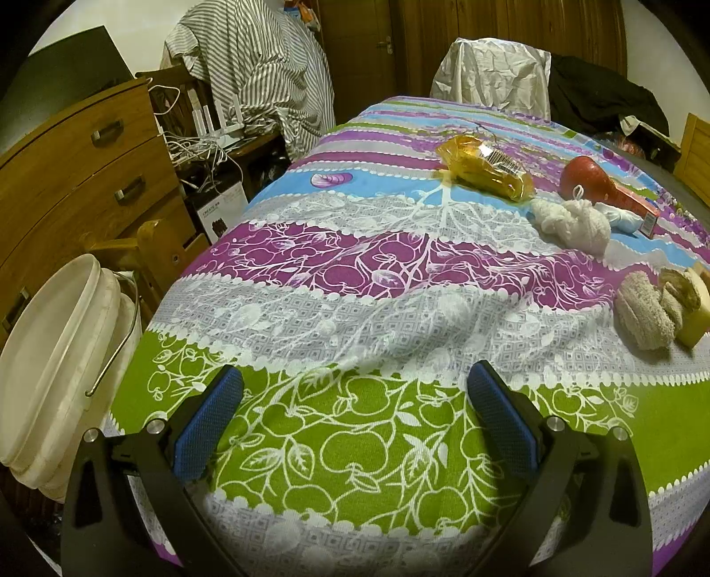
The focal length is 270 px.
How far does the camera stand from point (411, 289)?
13.7 centimetres

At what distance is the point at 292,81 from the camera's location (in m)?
1.037

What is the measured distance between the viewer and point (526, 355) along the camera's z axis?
103 mm

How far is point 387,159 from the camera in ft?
0.985

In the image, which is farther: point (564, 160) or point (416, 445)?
point (564, 160)

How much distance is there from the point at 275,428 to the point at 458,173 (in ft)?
0.852

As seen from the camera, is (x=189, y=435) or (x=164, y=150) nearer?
(x=189, y=435)

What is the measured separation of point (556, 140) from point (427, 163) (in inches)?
22.98

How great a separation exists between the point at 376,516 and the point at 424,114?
0.764m

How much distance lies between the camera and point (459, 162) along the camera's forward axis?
0.228 meters

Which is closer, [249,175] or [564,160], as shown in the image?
[564,160]

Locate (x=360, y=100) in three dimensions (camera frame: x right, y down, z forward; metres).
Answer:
(0.023, -1.730, 2.000)

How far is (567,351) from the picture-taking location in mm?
100

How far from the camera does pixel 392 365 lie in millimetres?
105

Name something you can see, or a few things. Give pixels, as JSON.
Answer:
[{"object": "white bucket", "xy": [49, 355]}]

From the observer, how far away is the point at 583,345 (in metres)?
0.101

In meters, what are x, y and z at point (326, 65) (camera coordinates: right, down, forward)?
(-0.249, -1.830, 1.596)

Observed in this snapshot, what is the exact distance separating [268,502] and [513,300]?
0.138 m
